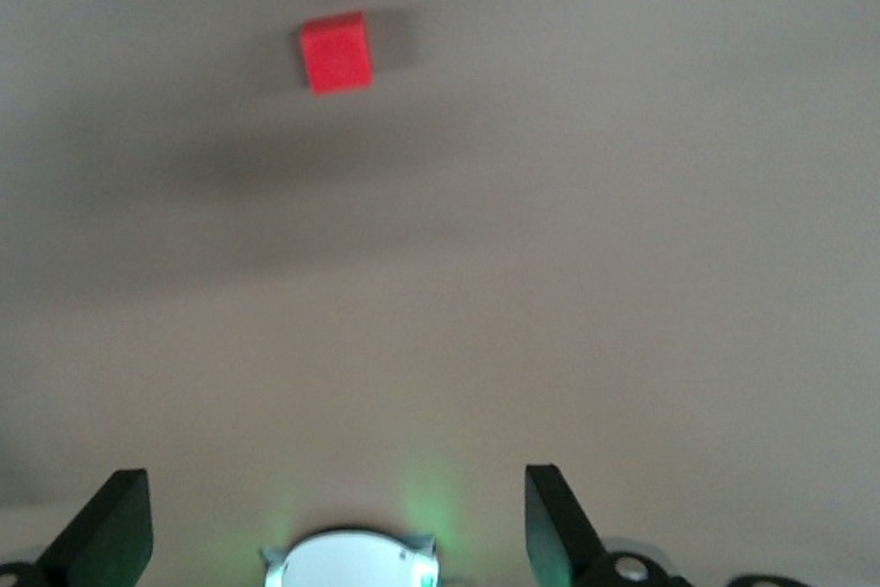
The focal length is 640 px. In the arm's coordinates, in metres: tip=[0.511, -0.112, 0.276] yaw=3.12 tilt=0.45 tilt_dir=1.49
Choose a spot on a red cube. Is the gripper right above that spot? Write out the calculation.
Red cube: at (336, 53)
Going straight down, the gripper lands at: (371, 97)
Error right in the image ≈ -0.019 m
Error up in the image ≈ 0.037 m
Image right, in the arm's axes = (cos(yaw), sin(yaw)) = (cos(3.12), sin(3.12)) = (-1.000, 0.022)
Image up, in the arm's axes = (-sin(yaw), cos(yaw)) = (-0.022, -1.000)
Move = error right × image right + error up × image up = -0.019 × (-1.000, 0.022) + 0.037 × (-0.022, -1.000) = (0.018, -0.037) m
Goal = tip + move = (0.511, -0.112) + (0.018, -0.037) = (0.529, -0.149) m
Length of the move = √(0.018² + (-0.037)²) = 0.041 m
Lined up (within 0.02 m)? 0.041 ≥ 0.02, so no
